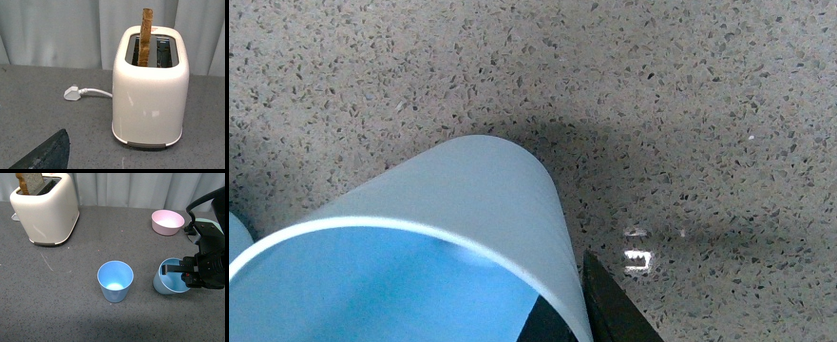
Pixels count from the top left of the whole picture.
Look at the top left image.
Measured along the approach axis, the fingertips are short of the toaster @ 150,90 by 25.8 centimeters.
